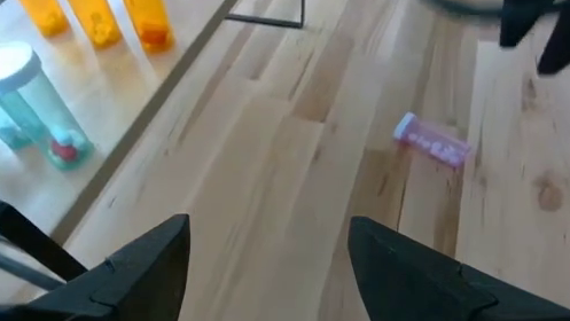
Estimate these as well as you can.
In the photo, which way is toward the white cap at pixel column 5, row 69 for the gripper, vertically speaking?
up
Taking the pink bottle at pixel column 449, row 149 as the reference, is the white cap at pixel column 5, row 69 closer or farther from the camera's point of view?
closer
Seen in this image, does the gripper lie left or right of the white cap at pixel column 5, row 69?
right
Compared to the white cap at pixel column 5, row 69, is the pink bottle at pixel column 449, row 149 more to the left or to the right in this photo?
right
Say whether the white cap at pixel column 5, row 69 appears up or down from the pink bottle at pixel column 449, row 149 in the image.
up
